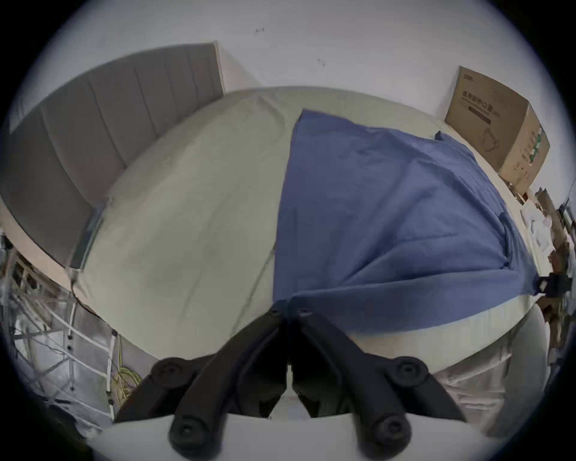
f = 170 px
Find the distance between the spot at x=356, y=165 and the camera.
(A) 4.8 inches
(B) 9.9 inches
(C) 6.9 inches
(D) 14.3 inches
(B)
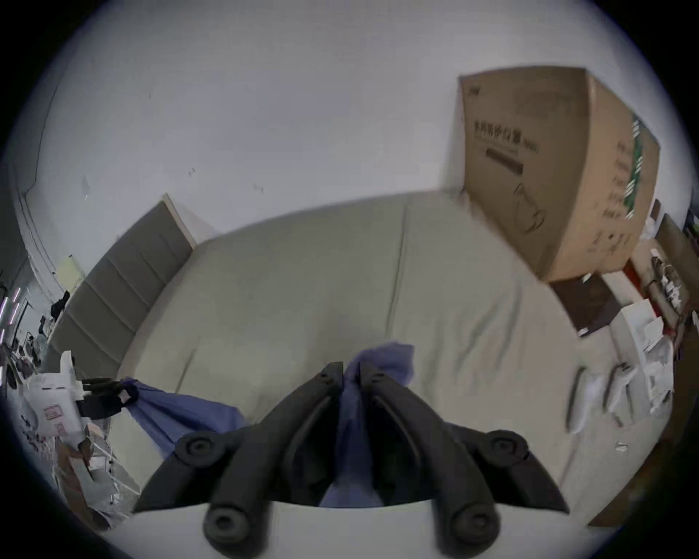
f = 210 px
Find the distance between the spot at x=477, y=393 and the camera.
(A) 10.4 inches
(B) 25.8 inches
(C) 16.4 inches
(A)
